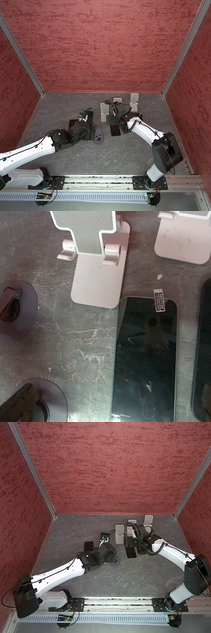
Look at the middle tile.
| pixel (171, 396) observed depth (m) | 0.20 |
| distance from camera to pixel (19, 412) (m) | 0.09 |
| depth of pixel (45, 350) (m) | 0.24 |
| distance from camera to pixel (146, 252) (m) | 0.22 |
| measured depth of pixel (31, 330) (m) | 0.25 |
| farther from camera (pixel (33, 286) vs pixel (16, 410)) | pixel (33, 286) |
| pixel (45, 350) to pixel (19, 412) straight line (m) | 0.16 |
